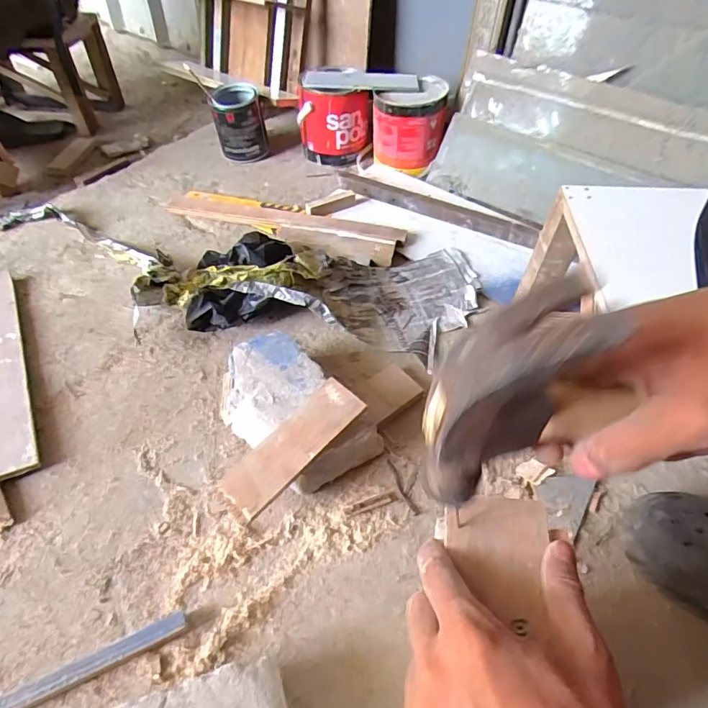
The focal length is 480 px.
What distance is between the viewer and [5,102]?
1.259 meters

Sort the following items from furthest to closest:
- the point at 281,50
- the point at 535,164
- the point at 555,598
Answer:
the point at 281,50, the point at 535,164, the point at 555,598

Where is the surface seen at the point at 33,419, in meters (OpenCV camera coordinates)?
(-0.415, 0.084, 0.626)

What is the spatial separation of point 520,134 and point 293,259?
55.3 centimetres

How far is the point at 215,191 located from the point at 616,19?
0.804m

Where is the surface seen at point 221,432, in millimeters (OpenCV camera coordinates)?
(-174, 102, 634)

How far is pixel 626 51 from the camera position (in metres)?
0.860

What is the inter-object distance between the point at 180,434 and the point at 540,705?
1.746ft

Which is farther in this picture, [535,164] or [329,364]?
[535,164]

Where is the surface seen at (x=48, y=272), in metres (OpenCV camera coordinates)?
(-0.517, -0.138, 0.818)

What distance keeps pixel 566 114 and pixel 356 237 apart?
465 mm

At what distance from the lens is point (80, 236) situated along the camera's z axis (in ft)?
2.908

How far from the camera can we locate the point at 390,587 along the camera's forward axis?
1.690ft

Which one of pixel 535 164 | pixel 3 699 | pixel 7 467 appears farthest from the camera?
pixel 535 164

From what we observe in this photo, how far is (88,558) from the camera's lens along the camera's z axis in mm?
527

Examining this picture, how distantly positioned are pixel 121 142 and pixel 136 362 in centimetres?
78.0

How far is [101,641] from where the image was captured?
0.476 m

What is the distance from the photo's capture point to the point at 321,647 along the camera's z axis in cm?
47.8

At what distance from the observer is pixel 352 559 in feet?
1.746

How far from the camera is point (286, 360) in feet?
2.035

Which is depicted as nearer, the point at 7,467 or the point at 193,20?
the point at 7,467

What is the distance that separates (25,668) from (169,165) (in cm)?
92.1

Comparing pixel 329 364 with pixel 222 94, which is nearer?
pixel 329 364
